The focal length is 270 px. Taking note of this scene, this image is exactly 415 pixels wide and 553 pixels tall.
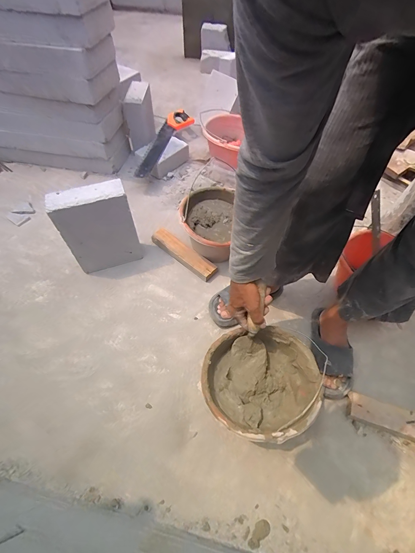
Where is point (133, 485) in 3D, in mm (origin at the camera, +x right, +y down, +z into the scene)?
(-164, 463, 588)

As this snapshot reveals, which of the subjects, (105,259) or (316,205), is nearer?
(316,205)

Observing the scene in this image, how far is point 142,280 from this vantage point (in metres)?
0.890

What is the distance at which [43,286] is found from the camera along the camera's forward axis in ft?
2.919

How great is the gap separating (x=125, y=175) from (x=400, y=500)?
135.2cm

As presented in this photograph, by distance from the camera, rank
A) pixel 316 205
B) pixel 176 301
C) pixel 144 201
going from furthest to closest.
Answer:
pixel 144 201, pixel 176 301, pixel 316 205

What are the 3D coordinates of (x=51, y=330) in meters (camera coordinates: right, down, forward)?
(-0.467, 0.162, 0.796)

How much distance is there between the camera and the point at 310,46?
18.6 cm

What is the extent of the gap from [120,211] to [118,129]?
552 millimetres

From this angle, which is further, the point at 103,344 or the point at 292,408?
the point at 103,344

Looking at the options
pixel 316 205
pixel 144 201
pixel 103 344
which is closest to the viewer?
pixel 316 205

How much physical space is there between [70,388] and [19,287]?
1.370ft

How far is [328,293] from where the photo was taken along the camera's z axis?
0.845 metres

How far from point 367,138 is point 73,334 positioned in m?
0.826

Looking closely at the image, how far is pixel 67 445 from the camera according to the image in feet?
2.076

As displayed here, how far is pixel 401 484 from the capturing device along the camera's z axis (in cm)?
59.8

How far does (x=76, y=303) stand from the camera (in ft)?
2.741

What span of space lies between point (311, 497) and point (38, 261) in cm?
105.3

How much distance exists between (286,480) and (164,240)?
747mm

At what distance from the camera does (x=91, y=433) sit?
64.9 cm

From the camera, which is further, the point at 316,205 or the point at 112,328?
the point at 112,328

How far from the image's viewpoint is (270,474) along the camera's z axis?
602 millimetres

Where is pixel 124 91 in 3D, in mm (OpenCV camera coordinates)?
(-326, -726, 1042)
